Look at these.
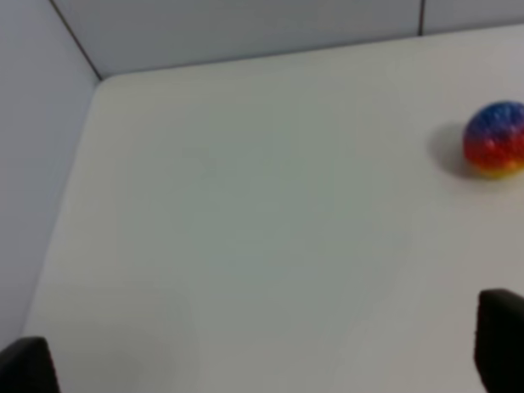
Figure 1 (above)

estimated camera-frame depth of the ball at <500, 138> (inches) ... 18.4
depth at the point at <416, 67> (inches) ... 24.1
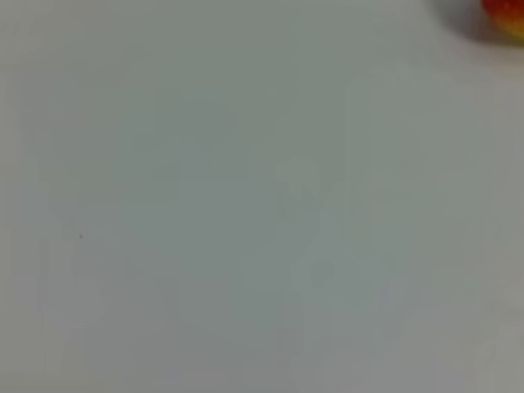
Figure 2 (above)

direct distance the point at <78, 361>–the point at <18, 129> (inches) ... 6.1
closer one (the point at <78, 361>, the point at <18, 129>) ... point at <78, 361>
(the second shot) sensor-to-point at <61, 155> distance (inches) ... 19.4
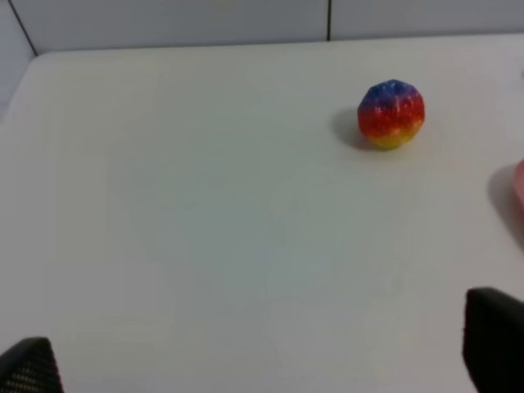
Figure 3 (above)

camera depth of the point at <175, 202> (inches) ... 20.5
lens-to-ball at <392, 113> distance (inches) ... 20.9
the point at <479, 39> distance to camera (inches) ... 28.2
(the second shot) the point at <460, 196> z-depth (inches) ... 18.5
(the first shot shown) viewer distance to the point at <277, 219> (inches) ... 20.7
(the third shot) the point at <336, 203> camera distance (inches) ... 20.2
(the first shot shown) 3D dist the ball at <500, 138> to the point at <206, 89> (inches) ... 13.9
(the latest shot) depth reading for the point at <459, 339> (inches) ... 16.0
